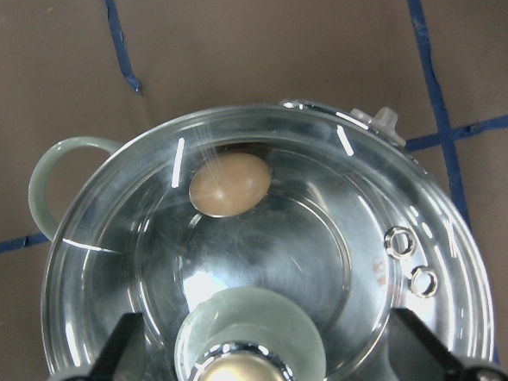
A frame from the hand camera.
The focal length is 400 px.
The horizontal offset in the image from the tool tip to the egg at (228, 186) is 1.6 centimeters to the left.
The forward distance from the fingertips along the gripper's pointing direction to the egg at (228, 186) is 11.4 centimeters.
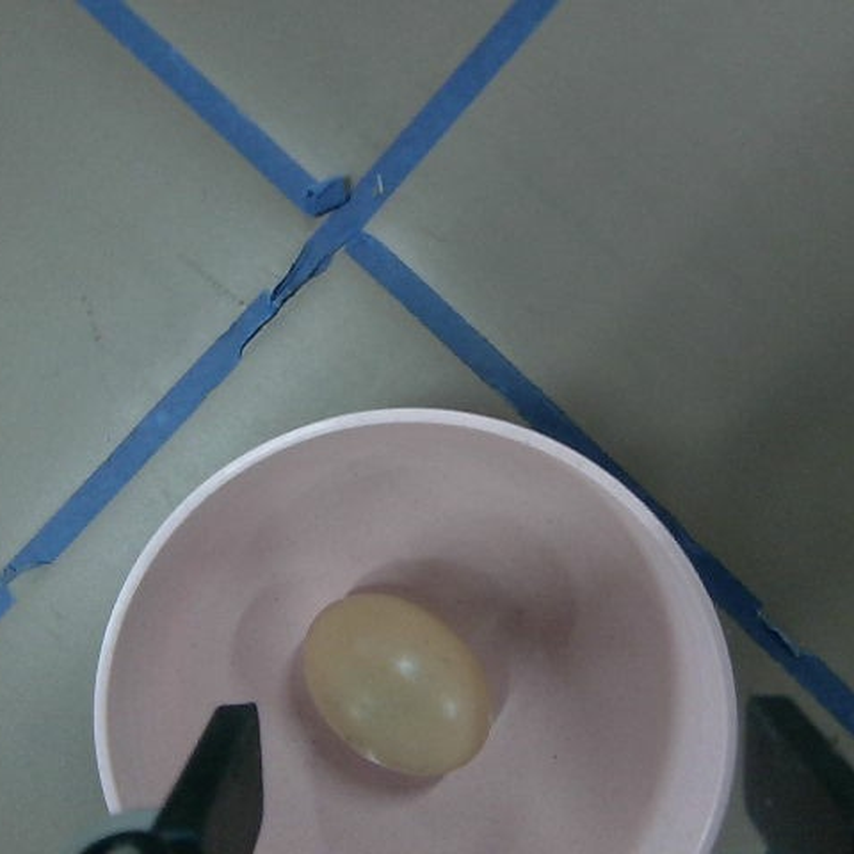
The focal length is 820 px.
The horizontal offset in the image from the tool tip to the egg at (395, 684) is 2.2 centimeters to the left.
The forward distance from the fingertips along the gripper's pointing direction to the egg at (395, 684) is 5.3 centimeters.
